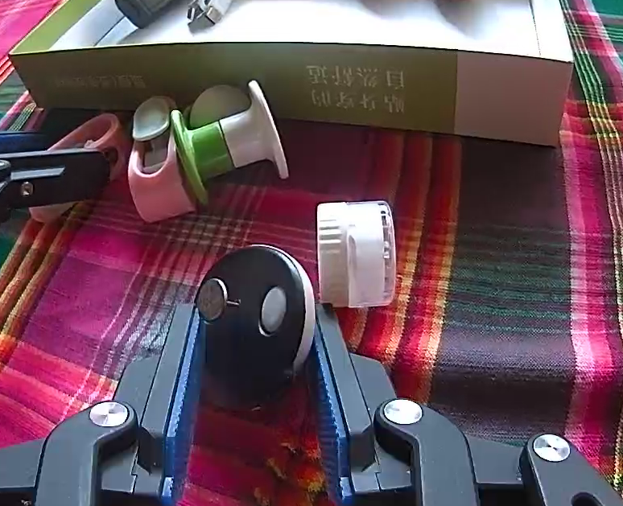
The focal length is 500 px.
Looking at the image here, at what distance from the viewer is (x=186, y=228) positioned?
16.2 cm

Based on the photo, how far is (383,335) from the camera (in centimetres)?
13.0

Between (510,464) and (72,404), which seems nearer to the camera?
(510,464)

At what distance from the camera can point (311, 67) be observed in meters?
0.158

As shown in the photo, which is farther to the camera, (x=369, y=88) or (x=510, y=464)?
(x=369, y=88)

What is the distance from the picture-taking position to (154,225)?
16.5cm

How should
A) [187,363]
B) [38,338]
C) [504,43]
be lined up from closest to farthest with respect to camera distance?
[187,363] < [38,338] < [504,43]

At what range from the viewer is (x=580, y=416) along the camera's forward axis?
0.107 m

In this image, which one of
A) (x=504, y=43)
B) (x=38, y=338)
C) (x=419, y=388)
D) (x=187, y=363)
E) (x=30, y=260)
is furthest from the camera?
(x=504, y=43)

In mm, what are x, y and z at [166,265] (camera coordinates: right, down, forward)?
(-46, 4, 155)

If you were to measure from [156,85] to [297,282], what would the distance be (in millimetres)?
121

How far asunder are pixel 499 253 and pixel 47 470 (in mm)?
125

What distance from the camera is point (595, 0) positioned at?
8.19 inches

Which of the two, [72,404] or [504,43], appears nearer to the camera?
[72,404]

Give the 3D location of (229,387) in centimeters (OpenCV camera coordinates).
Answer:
(-1.8, 3.2, 11.3)

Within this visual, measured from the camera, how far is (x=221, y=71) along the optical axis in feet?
0.557

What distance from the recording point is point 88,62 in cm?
18.3

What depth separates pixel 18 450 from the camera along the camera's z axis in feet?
0.224

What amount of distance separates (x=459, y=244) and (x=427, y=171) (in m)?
0.030

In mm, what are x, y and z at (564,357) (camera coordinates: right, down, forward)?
(66, 28, 116)

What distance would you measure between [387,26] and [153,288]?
15.7cm

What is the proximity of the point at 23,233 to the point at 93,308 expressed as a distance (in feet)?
0.187

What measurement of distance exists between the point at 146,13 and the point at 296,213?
16.6 centimetres
